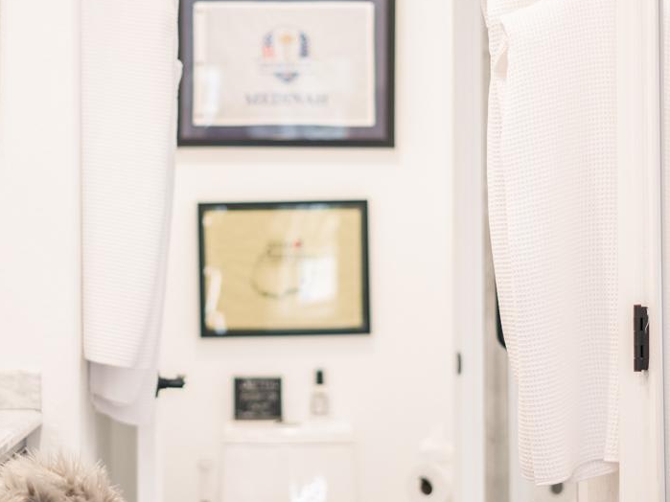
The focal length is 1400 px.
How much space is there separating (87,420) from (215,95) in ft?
5.73

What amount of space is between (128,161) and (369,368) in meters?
1.83

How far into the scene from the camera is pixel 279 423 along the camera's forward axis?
4.57 meters

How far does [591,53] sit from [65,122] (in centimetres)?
120

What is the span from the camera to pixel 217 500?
4.56 m

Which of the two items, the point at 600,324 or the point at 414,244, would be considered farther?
the point at 414,244

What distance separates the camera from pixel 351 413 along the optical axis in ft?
15.4

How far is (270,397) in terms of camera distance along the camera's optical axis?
15.1 ft

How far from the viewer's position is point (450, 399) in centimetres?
466

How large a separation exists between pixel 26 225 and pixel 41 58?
0.36 meters

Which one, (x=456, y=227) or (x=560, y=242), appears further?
(x=456, y=227)

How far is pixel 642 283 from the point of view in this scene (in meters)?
2.11

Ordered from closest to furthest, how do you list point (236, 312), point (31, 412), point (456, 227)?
point (31, 412) < point (456, 227) < point (236, 312)

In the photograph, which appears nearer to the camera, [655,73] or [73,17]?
[655,73]

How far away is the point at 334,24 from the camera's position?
462 centimetres

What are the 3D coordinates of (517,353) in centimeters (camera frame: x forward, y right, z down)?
(227, 29, 17)

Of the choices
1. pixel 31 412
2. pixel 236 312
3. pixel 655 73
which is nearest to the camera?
pixel 655 73

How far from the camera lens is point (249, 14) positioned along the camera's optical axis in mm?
4583

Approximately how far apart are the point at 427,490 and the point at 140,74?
1.65 m

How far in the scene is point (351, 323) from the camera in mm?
4663

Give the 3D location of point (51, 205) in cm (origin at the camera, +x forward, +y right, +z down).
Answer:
(296, -60, -10)

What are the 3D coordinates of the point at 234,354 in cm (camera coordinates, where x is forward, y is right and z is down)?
(465, -34, 35)

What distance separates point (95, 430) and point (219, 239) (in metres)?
1.46
